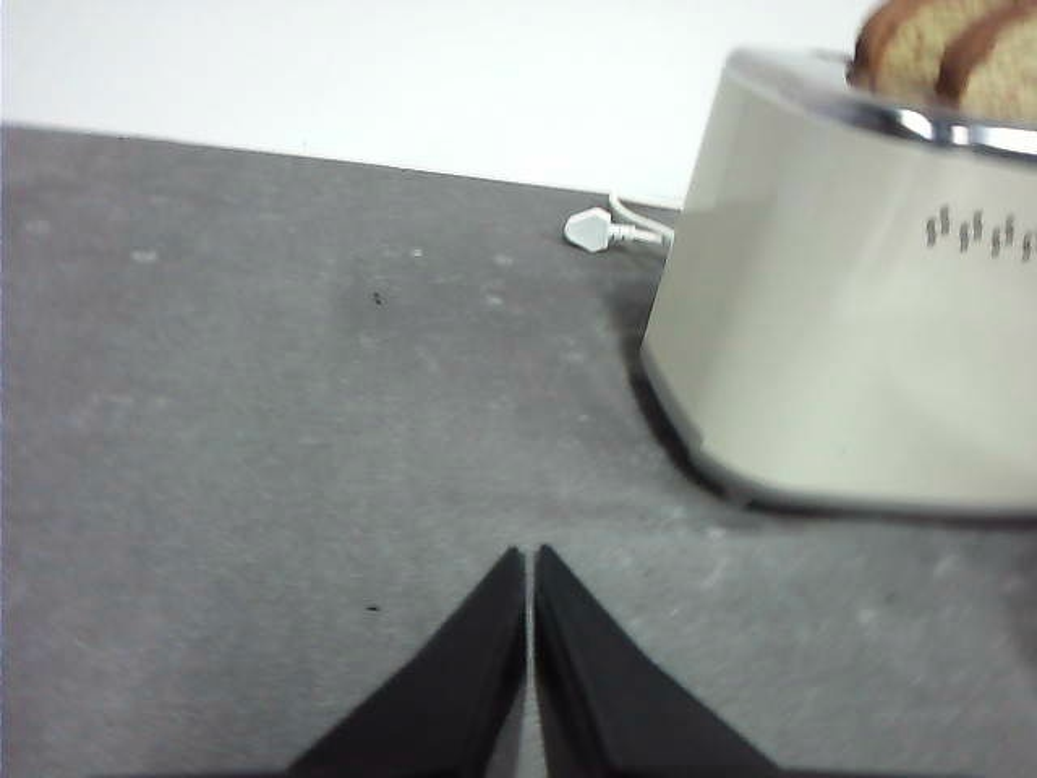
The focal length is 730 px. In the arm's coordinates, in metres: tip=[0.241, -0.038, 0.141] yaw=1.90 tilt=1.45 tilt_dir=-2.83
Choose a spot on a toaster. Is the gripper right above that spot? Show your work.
Toaster: at (851, 310)
Spot straight below the gripper: below the image
Offset right in the image ~ 0.126 m
Offset up in the image ~ 0.174 m
Image right, in the arm's axes = (cos(yaw), sin(yaw)) = (cos(1.90), sin(1.90)) = (-0.323, 0.946)
Image up, in the arm's axes = (-sin(yaw), cos(yaw)) = (-0.946, -0.323)
Move = offset right * image right + offset up * image up = 0.126 * (-0.323, 0.946) + 0.174 * (-0.946, -0.323) = (-0.205, 0.063) m
New position = tip + move = (0.241, -0.038) + (-0.205, 0.063) = (0.036, 0.025) m
Length of the move = sqrt((-0.205)**2 + 0.063**2) = 0.214 m
Lined up (within 0.02 m)? 0.214 >= 0.02, so no
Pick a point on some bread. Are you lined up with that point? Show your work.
Bread: at (992, 64)
Spot straight below the gripper: below the image
Offset right in the image ~ 0.166 m
Offset up in the image ~ 0.220 m
Image right, in the arm's axes = (cos(yaw), sin(yaw)) = (cos(1.90), sin(1.90)) = (-0.323, 0.946)
Image up, in the arm's axes = (-sin(yaw), cos(yaw)) = (-0.946, -0.323)
Move = offset right * image right + offset up * image up = 0.166 * (-0.323, 0.946) + 0.220 * (-0.946, -0.323) = (-0.262, 0.086) m
New position = tip + move = (0.241, -0.038) + (-0.262, 0.086) = (-0.021, 0.048) m
Length of the move = sqrt((-0.262)**2 + 0.086**2) = 0.276 m
Lined up (within 0.02 m)? 0.276 >= 0.02, so no
